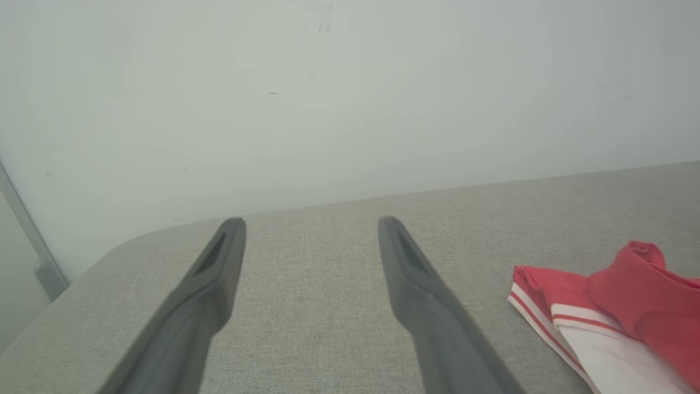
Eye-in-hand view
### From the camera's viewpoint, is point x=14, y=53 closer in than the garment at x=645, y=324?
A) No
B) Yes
A

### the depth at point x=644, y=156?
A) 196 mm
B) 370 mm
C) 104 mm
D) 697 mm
D

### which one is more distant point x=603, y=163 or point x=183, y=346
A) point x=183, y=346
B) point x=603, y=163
B

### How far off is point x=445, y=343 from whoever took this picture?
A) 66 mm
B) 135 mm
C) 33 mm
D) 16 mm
A

